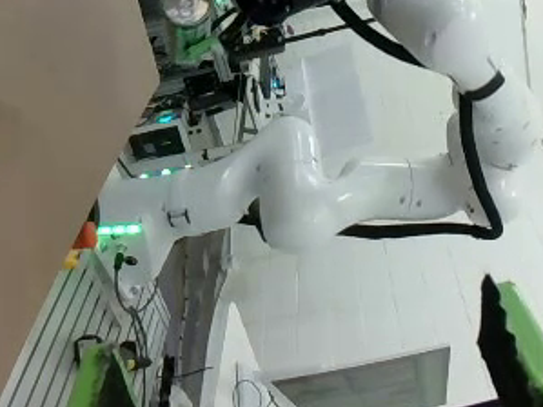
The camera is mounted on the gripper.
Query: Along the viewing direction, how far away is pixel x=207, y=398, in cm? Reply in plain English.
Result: From where the picture was taken, pixel x=207, y=398 is about 125.6 centimetres away.
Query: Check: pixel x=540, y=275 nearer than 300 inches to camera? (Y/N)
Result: Y
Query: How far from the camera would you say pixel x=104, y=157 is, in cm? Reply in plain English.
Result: Along the camera's viewing axis, pixel x=104, y=157 is 87.0 centimetres out.
